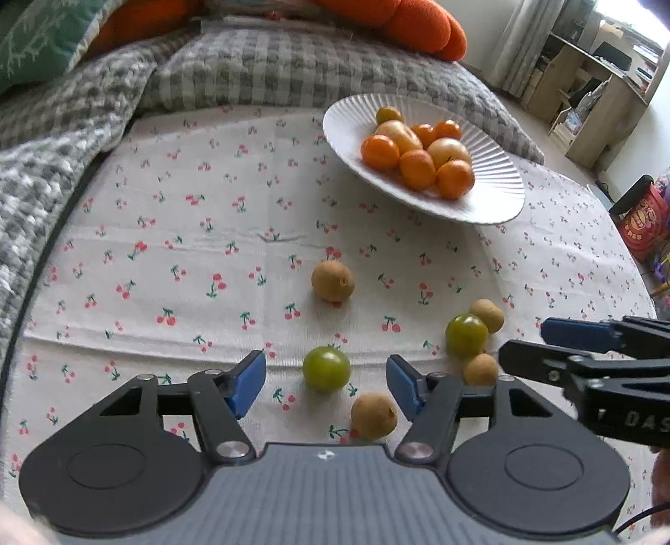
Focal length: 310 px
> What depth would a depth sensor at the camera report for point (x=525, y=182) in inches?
14.3 inches
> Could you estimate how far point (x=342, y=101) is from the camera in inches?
11.5 inches
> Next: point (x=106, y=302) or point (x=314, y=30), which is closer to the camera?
point (x=106, y=302)
